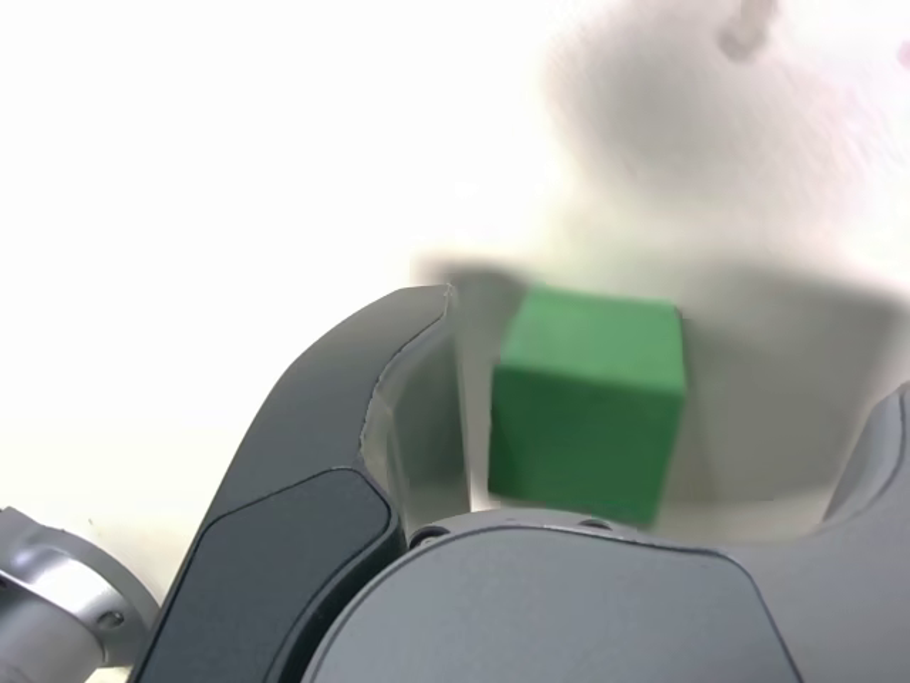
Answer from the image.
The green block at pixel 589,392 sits 111 mm from the camera.
